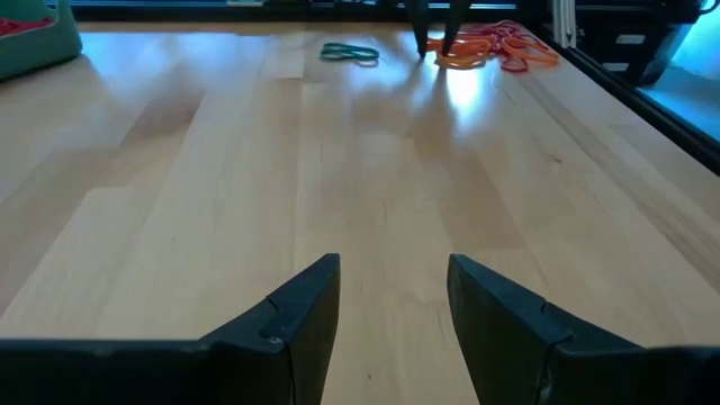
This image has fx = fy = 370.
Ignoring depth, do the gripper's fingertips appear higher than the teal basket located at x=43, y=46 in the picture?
no
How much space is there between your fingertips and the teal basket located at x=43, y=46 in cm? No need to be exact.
45 centimetres
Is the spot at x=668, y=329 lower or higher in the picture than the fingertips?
lower
